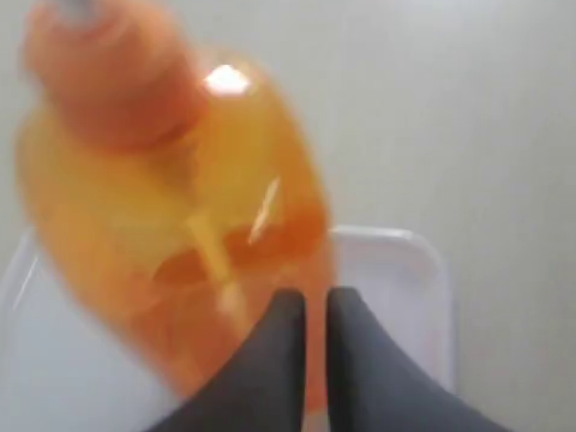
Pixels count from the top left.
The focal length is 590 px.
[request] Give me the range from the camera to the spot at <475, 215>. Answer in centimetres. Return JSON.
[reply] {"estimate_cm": 35.9}
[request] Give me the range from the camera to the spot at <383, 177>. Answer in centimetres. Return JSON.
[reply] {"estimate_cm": 37.8}
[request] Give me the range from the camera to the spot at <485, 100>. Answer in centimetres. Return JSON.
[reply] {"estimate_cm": 40.1}
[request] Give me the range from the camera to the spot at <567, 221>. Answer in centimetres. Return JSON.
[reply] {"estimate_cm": 35.1}
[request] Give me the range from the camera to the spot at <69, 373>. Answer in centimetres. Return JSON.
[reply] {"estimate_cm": 33.4}
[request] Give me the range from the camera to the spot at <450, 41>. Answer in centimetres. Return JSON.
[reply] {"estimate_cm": 42.9}
